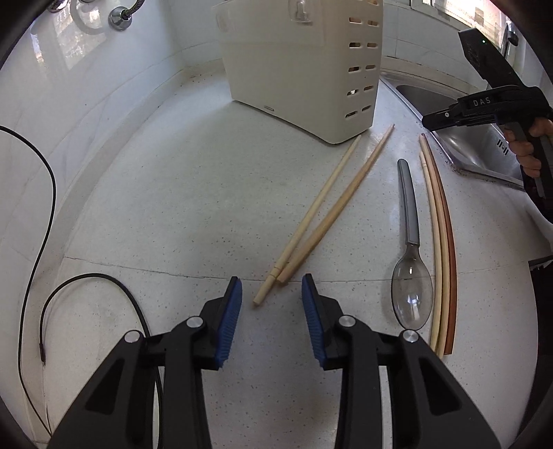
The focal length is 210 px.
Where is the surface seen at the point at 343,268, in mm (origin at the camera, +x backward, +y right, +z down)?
(-132, 46, 24)

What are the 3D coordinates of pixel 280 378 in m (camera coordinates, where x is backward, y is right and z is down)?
(-0.101, 0.004, 0.084)

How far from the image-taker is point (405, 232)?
0.139m

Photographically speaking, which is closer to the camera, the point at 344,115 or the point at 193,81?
the point at 344,115

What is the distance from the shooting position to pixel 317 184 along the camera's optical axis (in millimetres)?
172

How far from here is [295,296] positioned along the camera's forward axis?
12.7 cm

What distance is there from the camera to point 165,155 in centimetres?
23.1

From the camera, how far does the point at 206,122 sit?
0.260 metres

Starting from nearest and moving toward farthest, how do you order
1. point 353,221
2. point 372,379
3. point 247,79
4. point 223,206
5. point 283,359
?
point 372,379 → point 283,359 → point 353,221 → point 223,206 → point 247,79

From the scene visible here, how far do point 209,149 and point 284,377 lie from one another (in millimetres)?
227

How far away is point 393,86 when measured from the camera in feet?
1.077

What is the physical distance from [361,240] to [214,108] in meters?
0.291

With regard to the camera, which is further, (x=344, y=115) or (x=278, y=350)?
(x=344, y=115)

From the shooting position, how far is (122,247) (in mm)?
163

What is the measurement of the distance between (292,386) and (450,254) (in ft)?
0.475

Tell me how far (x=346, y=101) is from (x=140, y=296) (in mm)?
235

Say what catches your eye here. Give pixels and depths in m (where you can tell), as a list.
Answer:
- grey-handled clear spoon (409, 255)
- cream slotted holder (304, 65): 0.143 m

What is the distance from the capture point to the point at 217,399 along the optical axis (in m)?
0.096
